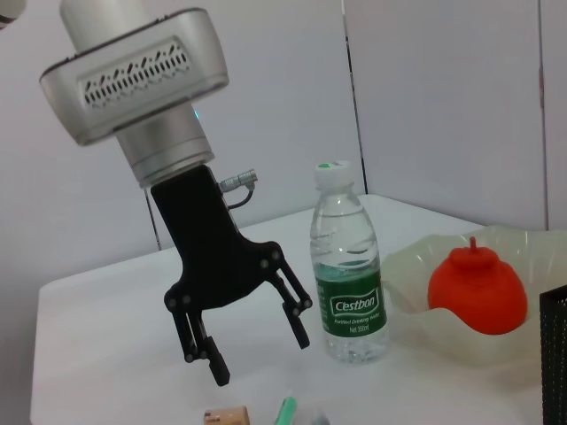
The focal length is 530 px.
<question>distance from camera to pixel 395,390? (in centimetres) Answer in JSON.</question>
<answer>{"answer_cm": 43.4}</answer>
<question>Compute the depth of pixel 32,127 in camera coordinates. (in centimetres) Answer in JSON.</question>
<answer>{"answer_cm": 79.7}</answer>
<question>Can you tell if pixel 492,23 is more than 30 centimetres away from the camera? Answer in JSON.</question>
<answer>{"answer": true}</answer>
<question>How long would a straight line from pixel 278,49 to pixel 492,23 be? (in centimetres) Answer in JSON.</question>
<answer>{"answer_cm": 36.2}</answer>
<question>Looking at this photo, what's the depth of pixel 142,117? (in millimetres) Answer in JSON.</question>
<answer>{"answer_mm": 318}</answer>
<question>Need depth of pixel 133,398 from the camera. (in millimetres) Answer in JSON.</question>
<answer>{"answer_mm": 485}</answer>
